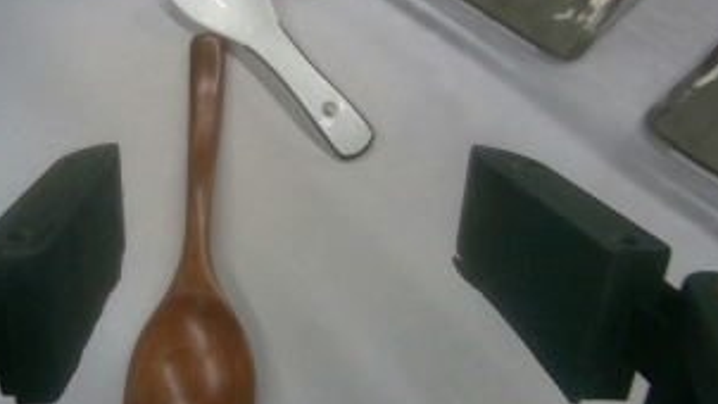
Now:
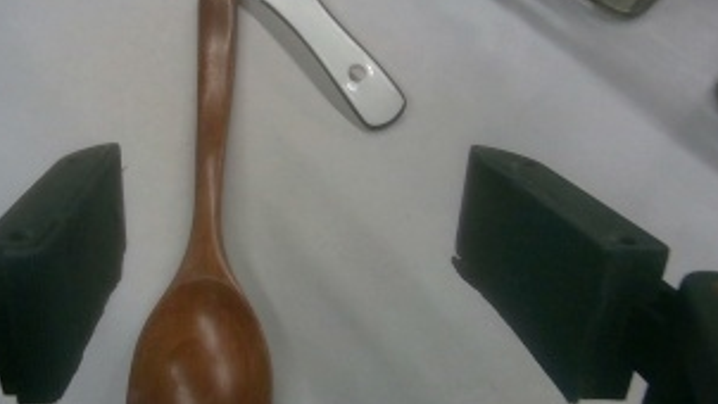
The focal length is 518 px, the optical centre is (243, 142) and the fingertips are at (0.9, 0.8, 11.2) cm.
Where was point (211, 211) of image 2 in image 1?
[201, 232]
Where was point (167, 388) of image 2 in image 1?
[161, 392]
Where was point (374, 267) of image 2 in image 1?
[349, 280]
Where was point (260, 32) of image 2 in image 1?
[244, 74]
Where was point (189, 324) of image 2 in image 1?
[180, 334]
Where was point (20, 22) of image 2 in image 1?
[28, 66]
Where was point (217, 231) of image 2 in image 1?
[206, 250]
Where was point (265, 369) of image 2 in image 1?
[249, 374]
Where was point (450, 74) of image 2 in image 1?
[414, 110]
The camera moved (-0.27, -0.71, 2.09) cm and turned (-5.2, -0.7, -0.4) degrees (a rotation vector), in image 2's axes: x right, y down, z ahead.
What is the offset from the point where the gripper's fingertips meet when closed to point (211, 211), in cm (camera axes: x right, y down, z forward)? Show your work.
Same point in image 1: (201, 232)
Lens distortion: small
Corrected for the turn = (201, 232) rotated by (5.2, 0.7, 0.4) degrees = (207, 184)
Shift in y = 184 - 211 = -27 px
Pixels from centre = 184 - 142 = 42 px
Depth = (focal length × move down - pixels from centre × move ahead) / shift = (518 × (-0.71) - 42 × 2.09) / (-27) = (-367.78 - 87.78) / (-27) = -455.56 / (-27) = 16.9 cm
Right of the camera = (x - centre x) × depth / focal length = (211 - 243) × 16.9 / 518 = -1.0 cm
Down from the camera = (y - centre y) × depth / focal length = (211 - 142) × 16.9 / 518 = 2.3 cm
From the fingertips = (right, down, depth) - fingertips = (-1.0, 2.3, 16.9) - (0.9, 0.8, 11.2) = (-1.9, 1.5, 5.7) cm
Is that point where the fingertips would close? no
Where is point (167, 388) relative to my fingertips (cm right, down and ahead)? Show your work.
Same point in image 1: (161, 392)
Lens distortion: small
Corrected for the turn = (161, 392) rotated by (5.2, 0.7, 0.4) degrees = (169, 335)
Shift in y = 335 - 388 = -53 px
Pixels from centre = 335 - 142 = 193 px
Depth = (focal length × move down - pixels from centre × move ahead) / shift = (518 × (-0.71) - 193 × 2.09) / (-53) = (-367.78 - 403.37) / (-53) = -771.15 / (-53) = 14.5 cm
Right of the camera = (x - centre x) × depth / focal length = (167 - 243) × 14.5 / 518 = -2.1 cm
Down from the camera = (y - centre y) × depth / focal length = (388 - 142) × 14.5 / 518 = 6.9 cm
From the fingertips = (right, down, depth) - fingertips = (-2.1, 6.9, 14.5) - (0.9, 0.8, 11.2) = (-3.0, 6.1, 3.3) cm
Is that point where the fingertips would close? no
